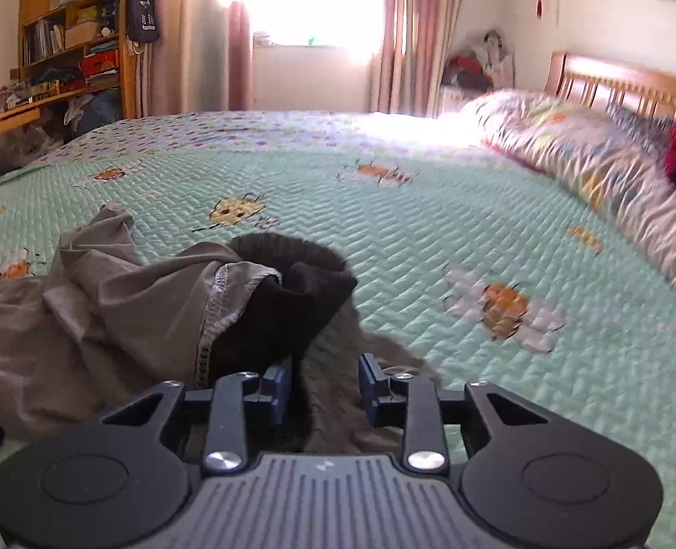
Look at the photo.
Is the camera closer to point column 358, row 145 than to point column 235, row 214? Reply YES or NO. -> NO
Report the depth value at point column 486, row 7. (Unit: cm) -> Looks like 172.8 centimeters.
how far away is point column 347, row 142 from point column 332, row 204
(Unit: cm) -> Roughly 46.6 centimeters.
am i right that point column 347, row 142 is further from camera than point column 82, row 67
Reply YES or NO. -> NO
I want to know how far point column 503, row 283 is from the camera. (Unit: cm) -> Maybe 34.7 centimeters.
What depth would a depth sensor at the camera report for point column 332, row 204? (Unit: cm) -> 48.7 centimeters.
